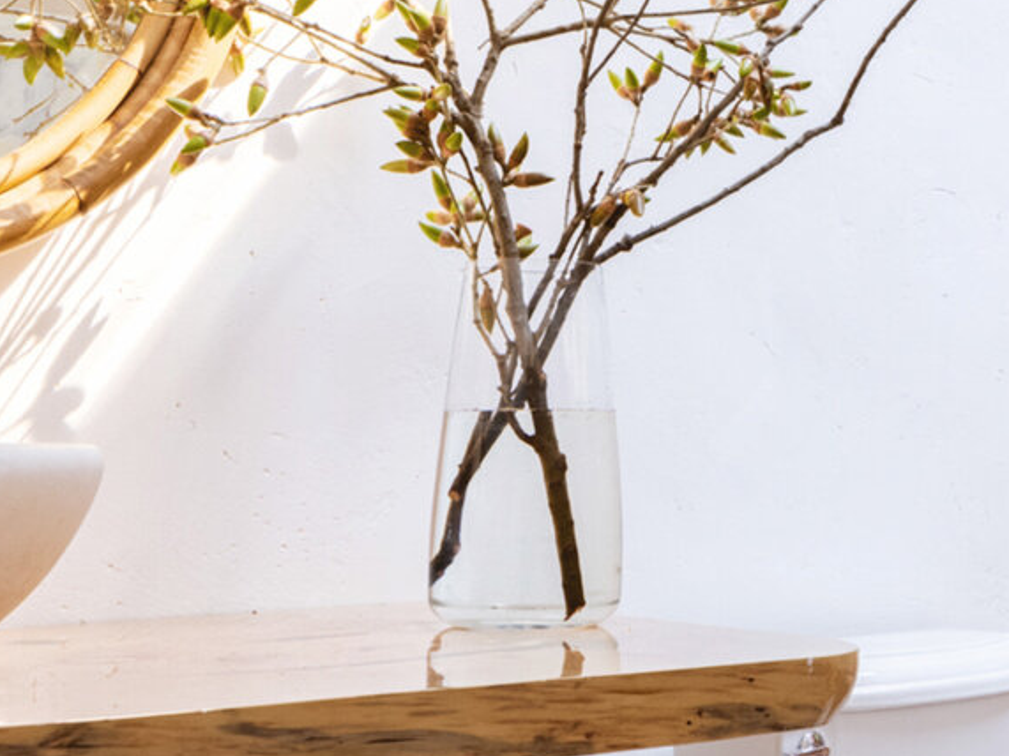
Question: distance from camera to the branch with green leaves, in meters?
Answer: About 2.39 metres.

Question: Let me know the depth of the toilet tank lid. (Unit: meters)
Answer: Its depth is about 2.37 metres.

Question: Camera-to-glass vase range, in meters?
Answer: About 2.09 metres from the camera.

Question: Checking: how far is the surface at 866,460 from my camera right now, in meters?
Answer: Approximately 2.59 metres.

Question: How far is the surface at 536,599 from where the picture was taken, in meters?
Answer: Close to 2.07 metres.

